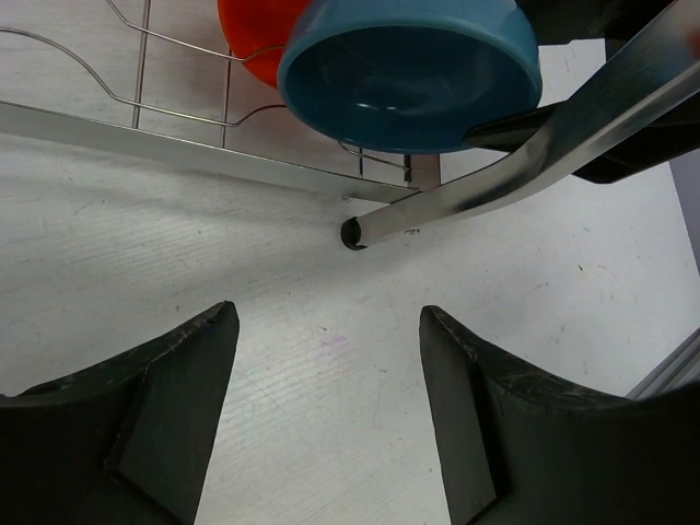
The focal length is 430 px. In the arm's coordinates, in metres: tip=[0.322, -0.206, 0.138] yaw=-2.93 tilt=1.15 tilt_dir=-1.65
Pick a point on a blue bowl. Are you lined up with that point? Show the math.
Blue bowl: pixel (410, 76)
Going straight down, the gripper lands at: (222, 326)
Gap right in the picture: about 0.056 m
Gap up in the picture: about 0.122 m
Picture right, in the arm's axes = (cos(yaw), sin(yaw)) = (cos(-2.93), sin(-2.93)) = (-0.978, -0.210)
Picture up, in the arm's axes = (-sin(yaw), cos(yaw)) = (0.210, -0.978)
Move = gap right * picture right + gap up * picture up = 0.056 * (-0.978, -0.210) + 0.122 * (0.210, -0.978) = (-0.029, -0.131) m
Goal = tip + move = (0.322, -0.206) + (-0.029, -0.131) = (0.293, -0.337) m
Length of the move = sqrt((-0.029)^2 + (-0.131)^2) = 0.134 m
Lined up (within 0.02 m)? 0.134 >= 0.02, so no
